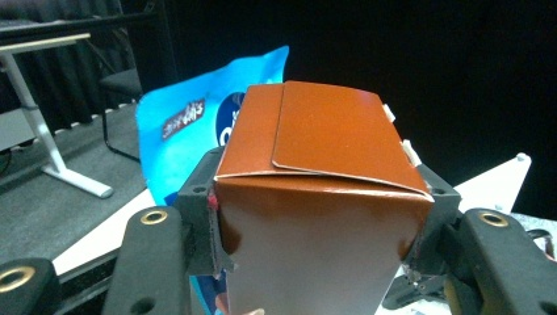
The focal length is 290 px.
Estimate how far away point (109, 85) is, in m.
1.50
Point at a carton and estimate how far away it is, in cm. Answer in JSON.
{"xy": [326, 200], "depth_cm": 7.0}
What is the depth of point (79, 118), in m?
2.01
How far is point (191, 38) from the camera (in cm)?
118.3
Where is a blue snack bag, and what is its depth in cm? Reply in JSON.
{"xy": [187, 114], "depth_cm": 15.3}
